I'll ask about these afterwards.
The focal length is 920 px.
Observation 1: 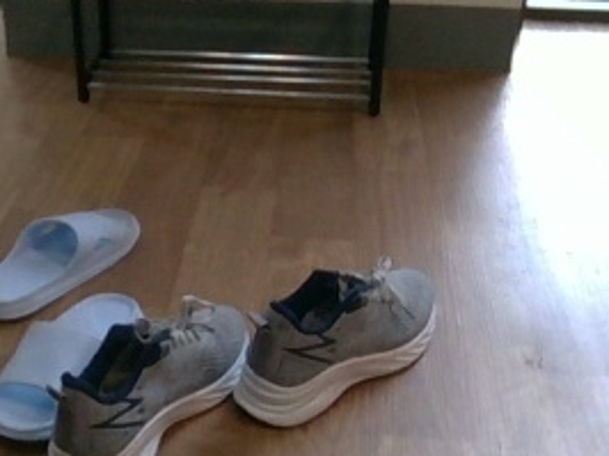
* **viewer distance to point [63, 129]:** 145 cm.
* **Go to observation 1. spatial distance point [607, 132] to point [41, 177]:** 90 cm.
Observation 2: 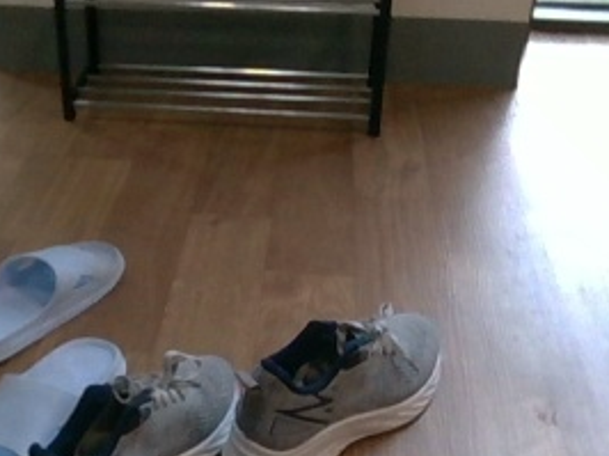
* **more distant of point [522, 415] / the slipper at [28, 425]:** Point [522, 415].
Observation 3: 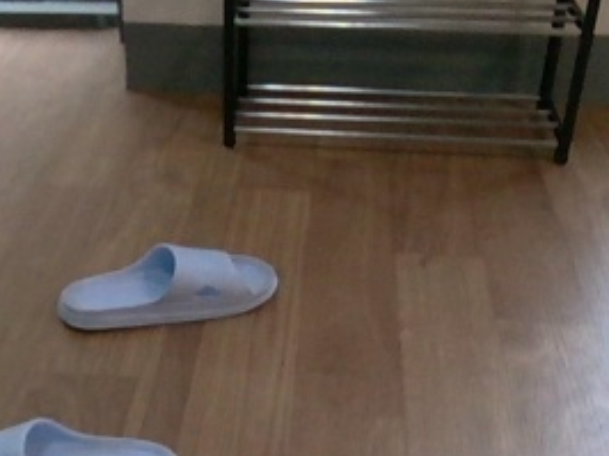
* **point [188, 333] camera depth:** 98 cm.
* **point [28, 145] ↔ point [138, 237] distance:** 35 cm.
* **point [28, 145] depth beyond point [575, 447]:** 54 cm.
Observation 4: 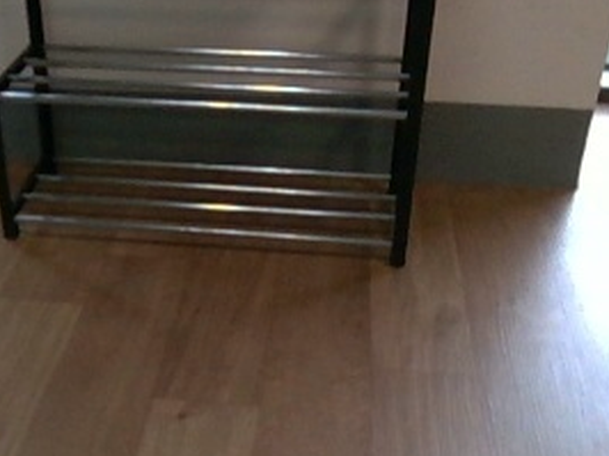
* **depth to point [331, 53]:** 127 cm.
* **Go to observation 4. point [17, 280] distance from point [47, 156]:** 32 cm.
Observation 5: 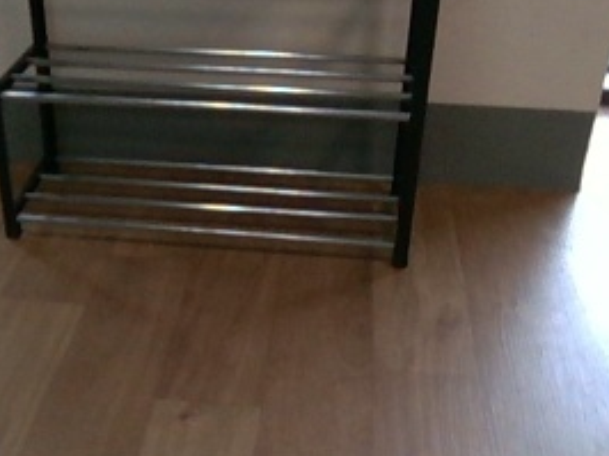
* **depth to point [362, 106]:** 128 cm.
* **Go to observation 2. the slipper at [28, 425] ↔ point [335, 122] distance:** 90 cm.
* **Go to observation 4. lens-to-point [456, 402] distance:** 89 cm.
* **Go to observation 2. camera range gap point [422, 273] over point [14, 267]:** 16 cm.
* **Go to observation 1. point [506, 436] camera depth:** 86 cm.
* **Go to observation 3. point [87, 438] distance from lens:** 76 cm.
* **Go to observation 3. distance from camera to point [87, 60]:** 173 cm.
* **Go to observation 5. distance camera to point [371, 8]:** 123 cm.
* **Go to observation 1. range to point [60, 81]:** 163 cm.
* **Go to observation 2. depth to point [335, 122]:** 153 cm.
